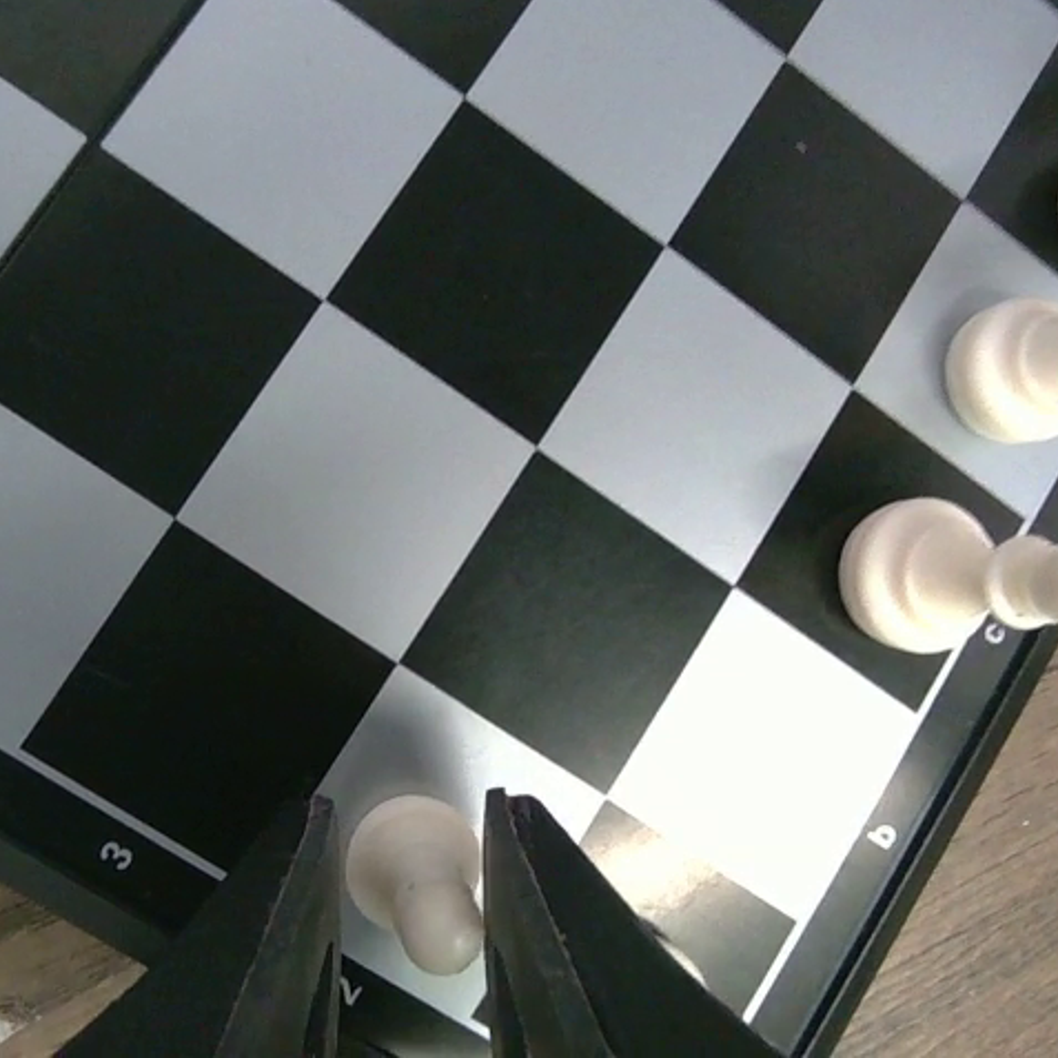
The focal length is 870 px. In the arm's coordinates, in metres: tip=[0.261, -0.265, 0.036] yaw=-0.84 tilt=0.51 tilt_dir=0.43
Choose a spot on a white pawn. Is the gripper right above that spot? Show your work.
White pawn: at (411, 859)
Where the gripper would land: (412, 848)
Error right in the picture ≈ -0.001 m
Error up in the picture ≈ -0.002 m
Picture right, in the arm's axes = (cos(yaw), sin(yaw)) = (cos(-0.84), sin(-0.84)) = (0.667, -0.745)
Picture up, in the arm's axes = (-sin(yaw), cos(yaw)) = (0.745, 0.667)
Move = error right · picture right + error up · picture up = -0.001 · (0.667, -0.745) + (-0.002) · (0.745, 0.667) = (-0.002, -0.001) m
New position = tip + move = (0.261, -0.265) + (-0.002, -0.001) = (0.259, -0.266) m
Distance to move = √((-0.002)² + (-0.001)²) = 0.002 m
Lined up (within 0.02 m)? 0.002 < 0.02, so yes
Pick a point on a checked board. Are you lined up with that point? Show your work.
Checked board: at (238, 402)
Where the gripper would land: (412, 848)
Error right in the picture ≈ -0.019 m
Error up in the picture ≈ 0.051 m
Picture right, in the arm's axes = (cos(yaw), sin(yaw)) = (cos(-0.84), sin(-0.84)) = (0.667, -0.745)
Picture up, in the arm's axes = (-sin(yaw), cos(yaw)) = (0.745, 0.667)
Move = error right · picture right + error up · picture up = -0.019 · (0.667, -0.745) + 0.051 · (0.745, 0.667) = (0.025, 0.048) m
New position = tip + move = (0.261, -0.265) + (0.025, 0.048) = (0.286, -0.217) m
Distance to move = √(0.025² + 0.048²) = 0.054 m
Lined up (within 0.02 m)? 0.054 ≥ 0.02, so no
